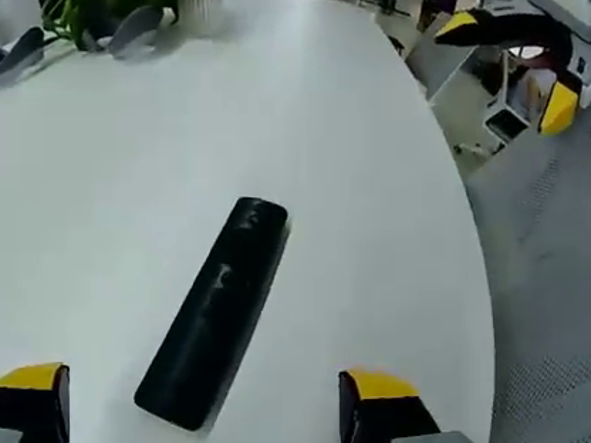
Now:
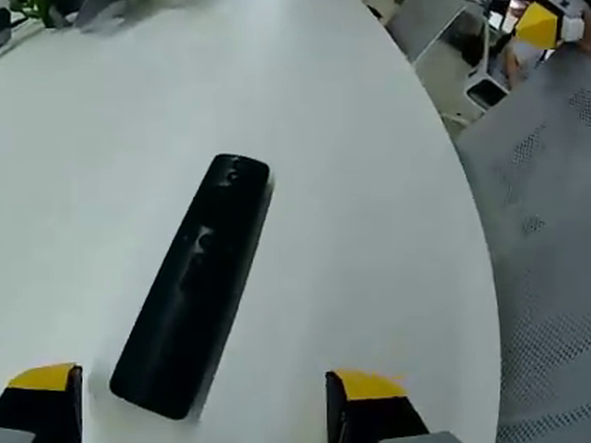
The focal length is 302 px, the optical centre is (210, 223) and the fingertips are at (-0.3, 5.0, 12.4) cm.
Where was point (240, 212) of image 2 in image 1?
[259, 252]
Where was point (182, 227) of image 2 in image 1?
[207, 263]
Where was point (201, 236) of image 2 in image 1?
[222, 273]
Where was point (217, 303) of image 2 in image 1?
[235, 331]
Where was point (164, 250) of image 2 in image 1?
[190, 283]
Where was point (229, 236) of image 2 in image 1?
[247, 273]
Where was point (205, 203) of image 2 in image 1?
[227, 244]
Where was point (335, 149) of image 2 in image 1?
[350, 191]
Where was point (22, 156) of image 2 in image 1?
[55, 180]
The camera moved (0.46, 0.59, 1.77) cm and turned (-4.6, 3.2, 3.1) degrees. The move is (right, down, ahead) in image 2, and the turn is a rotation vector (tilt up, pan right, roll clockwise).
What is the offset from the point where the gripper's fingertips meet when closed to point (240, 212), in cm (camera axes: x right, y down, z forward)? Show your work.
In image 1: (259, 252)
Lens distortion: too large to triangulate
Estimated depth ~ 16.5 cm
Right of the camera = (x - centre x) * depth / focal length = (240 - 210) * 16.5 / 302 = 1.6 cm
Down from the camera = (y - centre y) * depth / focal length = (212 - 223) * 16.5 / 302 = -0.6 cm
From the fingertips = (right, down, depth) - fingertips = (1.6, -0.6, 16.5) - (-0.3, 5.0, 12.4) = (1.9, -5.6, 4.1) cm
Between the fingers? no
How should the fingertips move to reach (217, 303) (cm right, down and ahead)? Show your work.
In image 1: (235, 331)
Lens distortion: small
With the camera's turn undone = (235, 331) rotated by (4.6, -3.2, -3.1) degrees = (223, 303)
Parallax in x = 223 - 217 = 6 px, too small to triangulate
Estimated depth ~ 13.8 cm
Right of the camera = (x - centre x) * depth / focal length = (217 - 210) * 13.8 / 302 = 0.3 cm
Down from the camera = (y - centre y) * depth / focal length = (303 - 223) * 13.8 / 302 = 3.7 cm
From the fingertips = (right, down, depth) - fingertips = (0.3, 3.7, 13.8) - (-0.3, 5.0, 12.4) = (0.6, -1.3, 1.4) cm
Between the fingers? maybe
